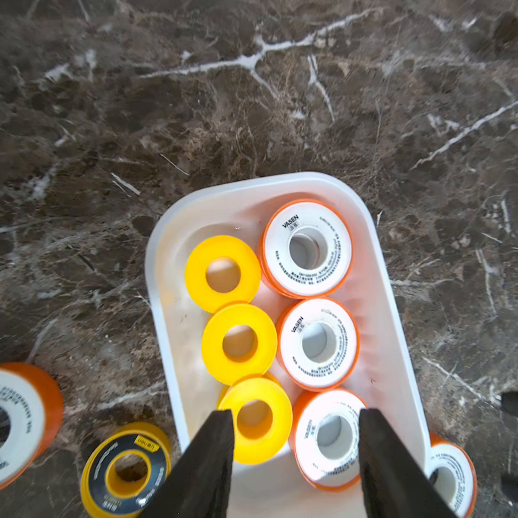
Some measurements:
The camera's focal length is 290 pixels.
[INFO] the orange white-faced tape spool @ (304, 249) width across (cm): 7.2
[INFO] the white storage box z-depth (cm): 22.5
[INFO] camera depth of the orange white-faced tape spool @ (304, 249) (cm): 23.5
